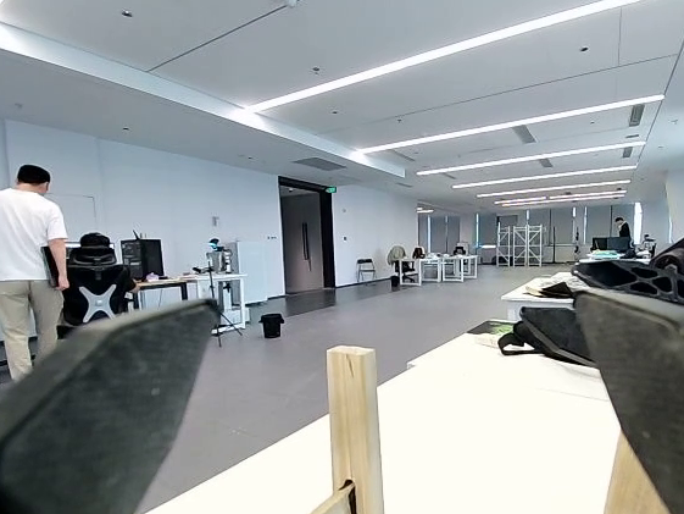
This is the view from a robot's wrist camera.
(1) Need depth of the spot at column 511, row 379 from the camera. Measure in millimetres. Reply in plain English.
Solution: From the viewpoint of this photo, the spot at column 511, row 379 is 673 millimetres away.
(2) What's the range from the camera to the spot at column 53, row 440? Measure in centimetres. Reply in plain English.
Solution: In this image, the depth of the spot at column 53, row 440 is roughly 4.9 centimetres.
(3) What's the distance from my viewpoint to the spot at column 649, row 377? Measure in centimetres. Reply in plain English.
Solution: Relative to the camera, the spot at column 649, row 377 sits at a depth of 6.2 centimetres.
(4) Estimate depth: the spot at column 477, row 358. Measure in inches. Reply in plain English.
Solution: The depth of the spot at column 477, row 358 is 30.9 inches.
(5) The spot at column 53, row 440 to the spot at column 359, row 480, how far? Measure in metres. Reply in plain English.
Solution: The distance separating the spot at column 53, row 440 and the spot at column 359, row 480 is roughly 0.166 metres.
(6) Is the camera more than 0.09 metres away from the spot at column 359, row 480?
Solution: yes
